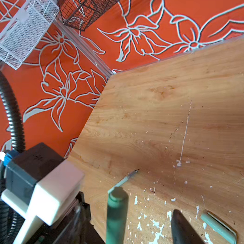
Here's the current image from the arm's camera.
the pale green pen near (125, 180) offset from the fingertips along pointing direction (cm): 27.3
sideways offset of the pale green pen near (125, 180) from fingertips (cm; use signs: + is left): +0.3
